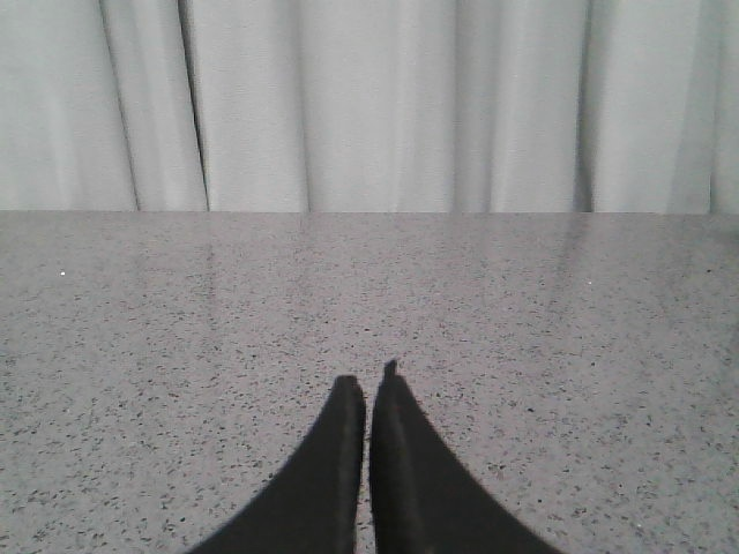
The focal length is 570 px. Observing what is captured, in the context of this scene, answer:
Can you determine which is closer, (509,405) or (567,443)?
(567,443)

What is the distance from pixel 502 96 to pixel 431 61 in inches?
3.40

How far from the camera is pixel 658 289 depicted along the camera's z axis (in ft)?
1.413

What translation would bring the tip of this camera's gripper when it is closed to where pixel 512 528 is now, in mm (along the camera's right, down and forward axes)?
(17, -2, -50)

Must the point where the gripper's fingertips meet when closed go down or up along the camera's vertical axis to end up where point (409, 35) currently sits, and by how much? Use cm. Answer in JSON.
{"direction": "up", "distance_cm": 24.2}

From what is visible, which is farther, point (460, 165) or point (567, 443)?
point (460, 165)

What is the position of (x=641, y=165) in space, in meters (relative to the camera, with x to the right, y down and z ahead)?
(0.292, -0.095, 0.618)

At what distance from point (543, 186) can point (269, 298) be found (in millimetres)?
357

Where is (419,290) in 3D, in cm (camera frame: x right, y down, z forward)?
(3.7, 2.7, 42.4)

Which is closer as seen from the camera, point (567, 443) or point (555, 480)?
point (555, 480)

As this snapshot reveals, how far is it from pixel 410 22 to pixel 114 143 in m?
0.320

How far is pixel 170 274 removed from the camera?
44.7cm

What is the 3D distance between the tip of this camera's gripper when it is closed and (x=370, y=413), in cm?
11.9

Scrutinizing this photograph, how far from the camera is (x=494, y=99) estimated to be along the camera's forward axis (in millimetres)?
599

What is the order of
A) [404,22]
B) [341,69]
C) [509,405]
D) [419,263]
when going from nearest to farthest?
[509,405]
[419,263]
[404,22]
[341,69]

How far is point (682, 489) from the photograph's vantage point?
0.236 m

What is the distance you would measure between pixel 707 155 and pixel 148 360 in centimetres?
59.4

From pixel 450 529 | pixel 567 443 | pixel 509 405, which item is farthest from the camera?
pixel 509 405

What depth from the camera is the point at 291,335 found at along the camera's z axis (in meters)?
0.355

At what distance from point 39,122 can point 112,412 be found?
416 mm

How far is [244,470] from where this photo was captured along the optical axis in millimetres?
244

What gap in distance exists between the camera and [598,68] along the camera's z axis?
0.598 m

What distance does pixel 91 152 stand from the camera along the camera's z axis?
0.585m

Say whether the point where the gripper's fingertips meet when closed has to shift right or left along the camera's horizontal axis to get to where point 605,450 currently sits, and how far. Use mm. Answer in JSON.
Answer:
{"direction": "right", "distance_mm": 106}

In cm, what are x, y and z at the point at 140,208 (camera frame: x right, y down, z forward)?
(-24.8, -4.9, 61.8)

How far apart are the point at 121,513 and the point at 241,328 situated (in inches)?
5.98

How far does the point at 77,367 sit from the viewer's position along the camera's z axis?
0.319 metres
